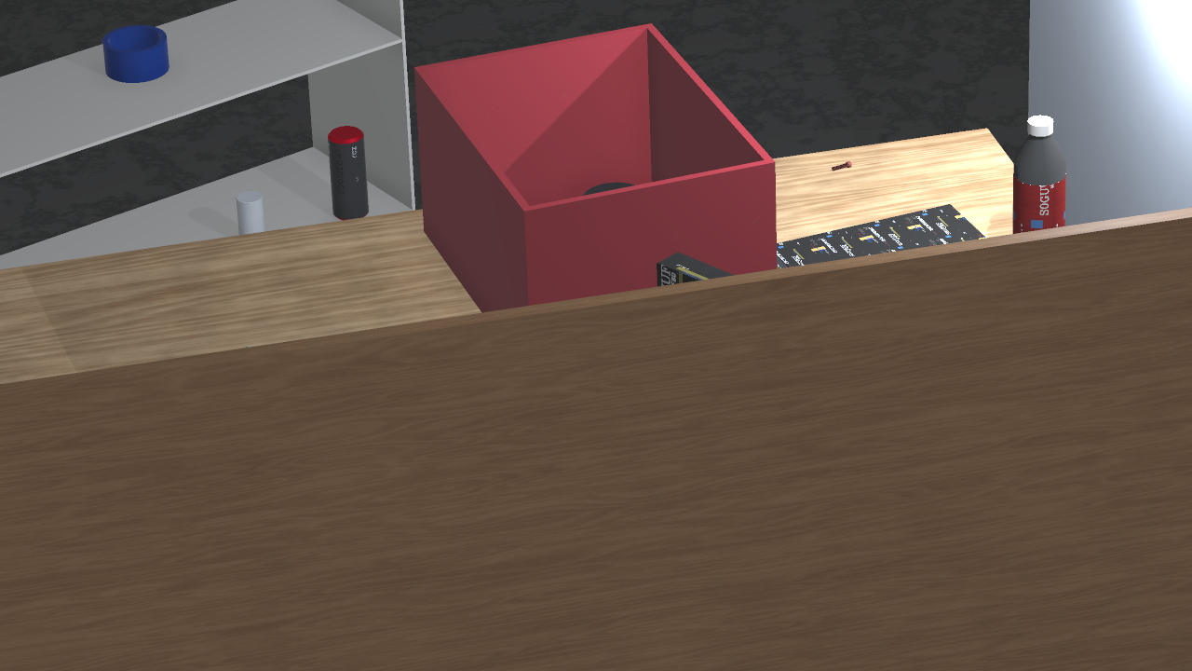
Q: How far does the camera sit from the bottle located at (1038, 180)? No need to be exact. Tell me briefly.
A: 5.3m, roughly.
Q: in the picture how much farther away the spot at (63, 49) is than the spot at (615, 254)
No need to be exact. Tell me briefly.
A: Something like 2.8m.
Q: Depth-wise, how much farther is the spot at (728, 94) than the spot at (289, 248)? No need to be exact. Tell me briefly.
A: About 2.2m further away.
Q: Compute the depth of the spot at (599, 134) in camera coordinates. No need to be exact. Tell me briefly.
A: It's about 5.4m away.
